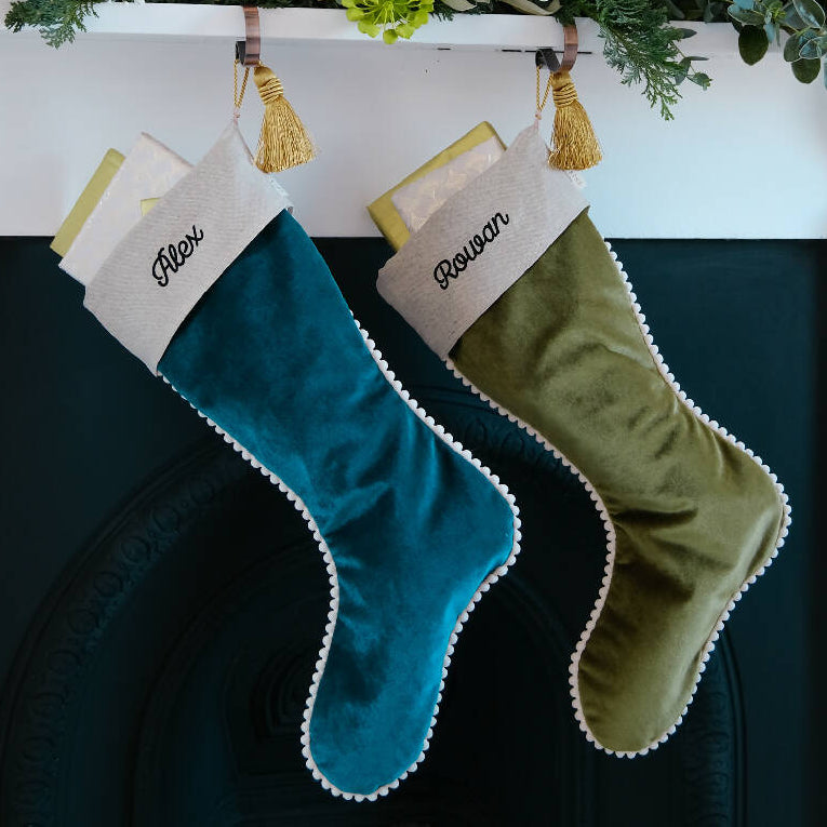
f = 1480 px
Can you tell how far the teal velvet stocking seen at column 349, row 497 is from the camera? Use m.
Seen from the camera, the teal velvet stocking seen at column 349, row 497 lies at a depth of 1.068m.
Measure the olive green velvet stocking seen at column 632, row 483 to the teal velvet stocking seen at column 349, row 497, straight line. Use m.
distance from the olive green velvet stocking seen at column 632, row 483 to the teal velvet stocking seen at column 349, row 497 is roughly 0.215m
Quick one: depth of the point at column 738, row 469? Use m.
Along the camera's viewing axis, the point at column 738, row 469 is 1.136m out.
